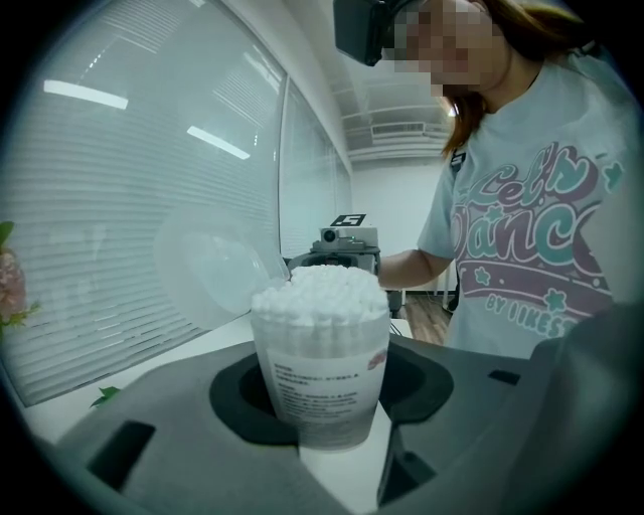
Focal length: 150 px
From this vantage point, how far off is point (x=394, y=226)? (Unit: m) No need to be exact.
About 2.6 meters
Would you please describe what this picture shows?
A wide-angle view shows a cup filled with white, fluffy-looking material in front of a dark gripper, with a person in a printed T-shirt and a head-mounted device standing nearby beside windows with blinds.
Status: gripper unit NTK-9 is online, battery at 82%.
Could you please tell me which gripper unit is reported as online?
The gripper unit reported as online is NTK-9.
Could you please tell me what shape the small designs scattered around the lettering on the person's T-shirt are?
They are star-shaped.
